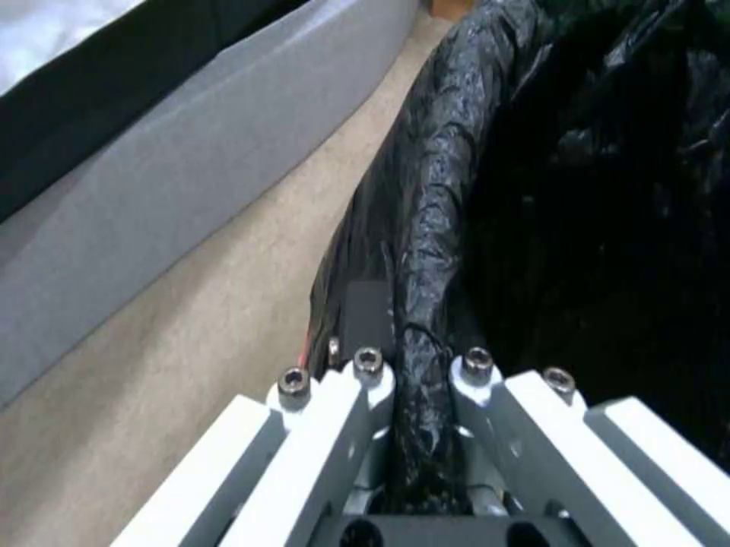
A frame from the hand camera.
1. Does the spot at <10, 68> lie beyond 70 centimetres of the camera? Yes or no?
No.
2. Depth estimate for the spot at <296, 222>, please.
61.7 centimetres.
3. How far from the camera would you say the spot at <38, 421> is?
43.5 centimetres.
4. what is distance of the spot at <271, 141> to the camera
60.2 centimetres.
5. depth of the spot at <584, 153>
18.6 centimetres.
6. Say how much deeper the spot at <320, 39> sits than the spot at <424, 128>.
47.4 centimetres.
7. I want to know how far the spot at <10, 68> is from the spot at <424, 128>.
33.4 centimetres.
